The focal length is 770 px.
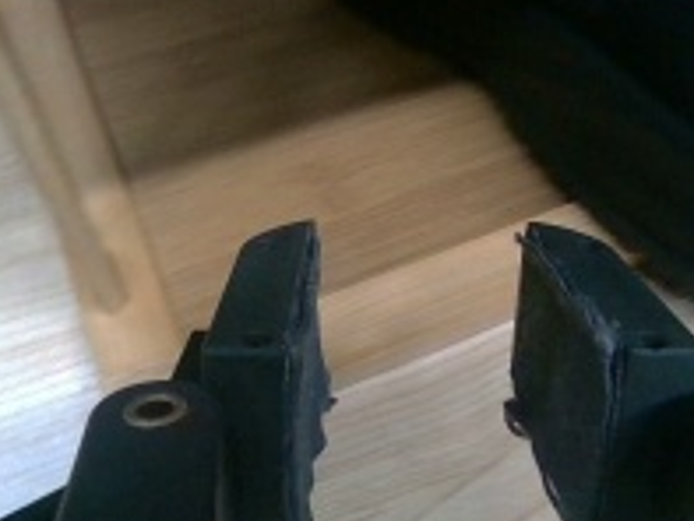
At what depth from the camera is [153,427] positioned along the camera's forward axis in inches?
2.62

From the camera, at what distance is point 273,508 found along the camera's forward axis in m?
0.075

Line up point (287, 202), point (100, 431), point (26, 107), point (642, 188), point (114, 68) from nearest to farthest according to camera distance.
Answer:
point (100, 431) < point (26, 107) < point (642, 188) < point (287, 202) < point (114, 68)

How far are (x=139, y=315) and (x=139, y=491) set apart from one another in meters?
0.128

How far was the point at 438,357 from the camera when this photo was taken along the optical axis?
0.188m

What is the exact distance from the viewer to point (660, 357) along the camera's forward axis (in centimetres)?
6.7

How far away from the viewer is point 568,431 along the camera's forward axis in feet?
0.255

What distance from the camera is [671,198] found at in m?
0.173

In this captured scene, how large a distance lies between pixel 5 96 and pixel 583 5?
4.95 inches

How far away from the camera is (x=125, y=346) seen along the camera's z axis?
7.01 inches

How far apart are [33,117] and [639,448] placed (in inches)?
4.24

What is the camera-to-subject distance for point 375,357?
0.179m

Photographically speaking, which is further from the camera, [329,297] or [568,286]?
[329,297]

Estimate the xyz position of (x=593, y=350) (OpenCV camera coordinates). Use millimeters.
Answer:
(23, 8, 71)

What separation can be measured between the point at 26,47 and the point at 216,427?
0.201m

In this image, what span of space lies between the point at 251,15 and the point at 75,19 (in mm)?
56

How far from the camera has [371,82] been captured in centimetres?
23.3

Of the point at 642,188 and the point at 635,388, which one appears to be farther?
the point at 642,188

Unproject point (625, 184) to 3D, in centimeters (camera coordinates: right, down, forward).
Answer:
(6.7, -1.8, 18.2)

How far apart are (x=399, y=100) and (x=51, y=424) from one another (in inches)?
5.18

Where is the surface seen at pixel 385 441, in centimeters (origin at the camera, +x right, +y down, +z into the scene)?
(0.9, 4.2, 17.6)

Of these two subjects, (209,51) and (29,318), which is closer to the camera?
(29,318)

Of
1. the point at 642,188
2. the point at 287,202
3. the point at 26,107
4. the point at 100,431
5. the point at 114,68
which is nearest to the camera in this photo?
the point at 100,431
